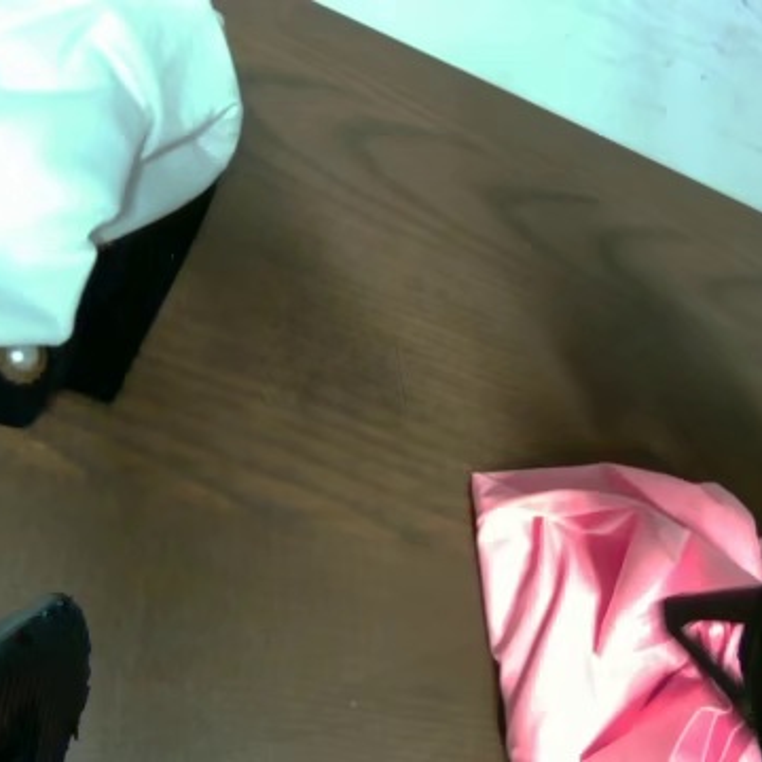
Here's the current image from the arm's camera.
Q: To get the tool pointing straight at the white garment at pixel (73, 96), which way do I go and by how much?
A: Left by 13.3 centimeters, up by 5.5 centimeters.
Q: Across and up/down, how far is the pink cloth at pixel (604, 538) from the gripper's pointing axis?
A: Right by 11.1 centimeters, down by 17.1 centimeters.
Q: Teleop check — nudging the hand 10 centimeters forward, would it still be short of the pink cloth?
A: Yes.
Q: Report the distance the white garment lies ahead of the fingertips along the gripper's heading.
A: Roughly 22.9 centimeters.
